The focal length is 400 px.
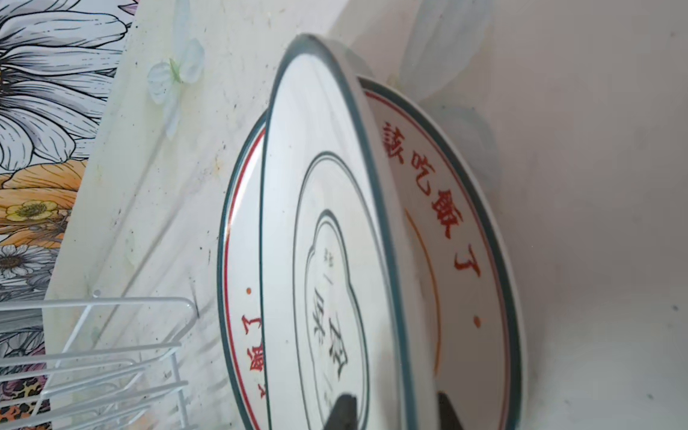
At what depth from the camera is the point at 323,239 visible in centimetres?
14.0

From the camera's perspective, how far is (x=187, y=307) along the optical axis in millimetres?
322

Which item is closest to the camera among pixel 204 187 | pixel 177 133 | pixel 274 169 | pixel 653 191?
pixel 653 191

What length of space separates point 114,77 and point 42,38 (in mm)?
65

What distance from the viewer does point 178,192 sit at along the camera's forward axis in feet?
1.09

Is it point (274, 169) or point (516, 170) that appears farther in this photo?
point (274, 169)

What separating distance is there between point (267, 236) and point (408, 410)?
13.7 cm

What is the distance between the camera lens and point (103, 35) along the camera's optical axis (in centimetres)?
44.7

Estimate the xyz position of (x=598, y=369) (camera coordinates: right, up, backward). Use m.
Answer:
(0.071, -0.040, -0.108)

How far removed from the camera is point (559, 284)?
0.11 meters

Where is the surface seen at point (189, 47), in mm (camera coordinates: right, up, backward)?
(-113, 117, -308)

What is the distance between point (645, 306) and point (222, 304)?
210 millimetres

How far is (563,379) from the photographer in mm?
115

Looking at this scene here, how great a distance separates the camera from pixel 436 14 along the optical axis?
141 mm

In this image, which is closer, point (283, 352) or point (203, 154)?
point (283, 352)

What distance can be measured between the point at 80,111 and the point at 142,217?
21.7 centimetres

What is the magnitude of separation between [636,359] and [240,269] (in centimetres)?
18.4

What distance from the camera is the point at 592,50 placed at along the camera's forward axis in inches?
4.04

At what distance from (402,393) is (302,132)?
9.5cm

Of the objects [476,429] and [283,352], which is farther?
[283,352]

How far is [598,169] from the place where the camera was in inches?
4.09

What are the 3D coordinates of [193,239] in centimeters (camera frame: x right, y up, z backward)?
(-10.9, -1.6, -31.5)

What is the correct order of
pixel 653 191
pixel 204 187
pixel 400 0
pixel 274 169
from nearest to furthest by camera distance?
pixel 653 191 → pixel 400 0 → pixel 274 169 → pixel 204 187
